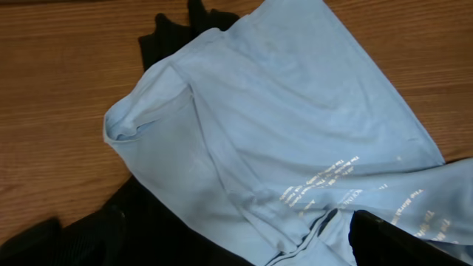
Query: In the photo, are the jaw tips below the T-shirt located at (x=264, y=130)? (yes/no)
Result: Yes.
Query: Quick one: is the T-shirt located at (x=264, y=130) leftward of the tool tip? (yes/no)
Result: no
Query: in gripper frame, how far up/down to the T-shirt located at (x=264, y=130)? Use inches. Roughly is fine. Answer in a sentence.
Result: The up/down offset of the T-shirt located at (x=264, y=130) from the tool axis, in the end effector's frame, is 3 in down.
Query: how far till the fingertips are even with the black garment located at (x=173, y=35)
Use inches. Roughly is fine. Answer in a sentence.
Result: Along the gripper's pointing direction, the black garment located at (x=173, y=35) lies ahead of the fingertips by 12 in.
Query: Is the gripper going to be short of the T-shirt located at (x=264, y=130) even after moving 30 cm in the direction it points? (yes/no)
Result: no
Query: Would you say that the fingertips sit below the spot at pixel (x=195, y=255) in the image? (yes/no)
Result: No.
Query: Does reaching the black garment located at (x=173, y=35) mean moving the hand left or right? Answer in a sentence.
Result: With respect to the fingers, the black garment located at (x=173, y=35) is located on the left.
